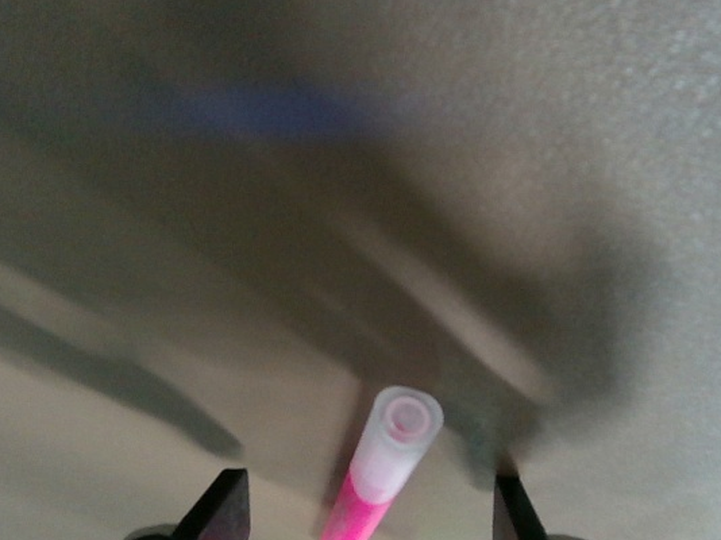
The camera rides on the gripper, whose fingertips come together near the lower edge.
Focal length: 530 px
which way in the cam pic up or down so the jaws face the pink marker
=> up
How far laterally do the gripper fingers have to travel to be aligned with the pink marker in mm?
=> right by 11 millimetres
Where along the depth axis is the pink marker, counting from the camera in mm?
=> roughly 114 millimetres
